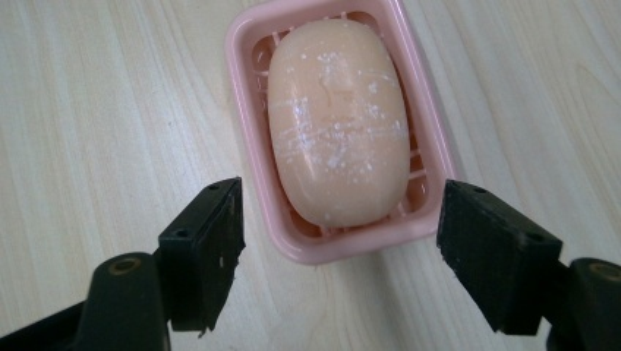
Input: How long do you think the soap bar is?
Output: 0.088 metres.
Input: Measure the width of the soap bar from the image.
Output: 0.056 metres.
Input: the depth at the soap bar?
Output: 0.125 metres.
